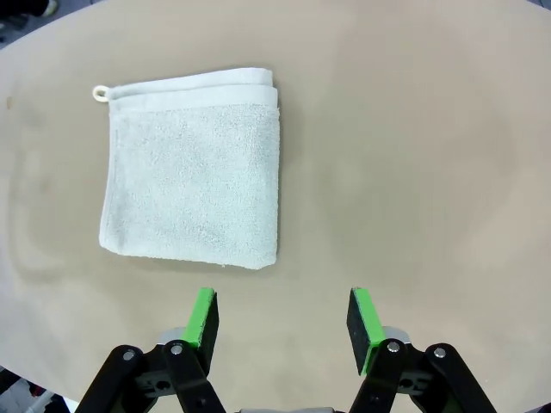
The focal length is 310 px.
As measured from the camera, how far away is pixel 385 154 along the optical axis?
10.87 inches

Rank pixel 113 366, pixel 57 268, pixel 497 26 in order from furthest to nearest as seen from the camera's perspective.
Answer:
1. pixel 57 268
2. pixel 497 26
3. pixel 113 366

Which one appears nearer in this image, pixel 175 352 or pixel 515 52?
pixel 175 352

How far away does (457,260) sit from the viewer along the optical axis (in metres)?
0.286

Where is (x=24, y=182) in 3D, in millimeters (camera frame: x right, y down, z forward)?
(-351, -41, 330)

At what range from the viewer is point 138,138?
0.298 m

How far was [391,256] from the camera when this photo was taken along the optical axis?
29.3 cm

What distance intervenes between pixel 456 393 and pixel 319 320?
25.0cm

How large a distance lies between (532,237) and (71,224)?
21.72 inches

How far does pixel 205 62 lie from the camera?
27.9 cm

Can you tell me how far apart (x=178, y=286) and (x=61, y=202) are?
187 millimetres

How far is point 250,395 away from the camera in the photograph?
34.6cm

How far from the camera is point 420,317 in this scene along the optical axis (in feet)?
0.990

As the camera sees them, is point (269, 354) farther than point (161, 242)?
Yes

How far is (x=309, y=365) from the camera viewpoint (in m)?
0.327

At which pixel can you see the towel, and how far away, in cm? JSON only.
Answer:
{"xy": [194, 176], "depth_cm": 29.6}

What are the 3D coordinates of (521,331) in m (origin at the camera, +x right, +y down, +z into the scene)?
(0.315, 0.154, 0.291)

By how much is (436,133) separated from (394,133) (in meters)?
0.043
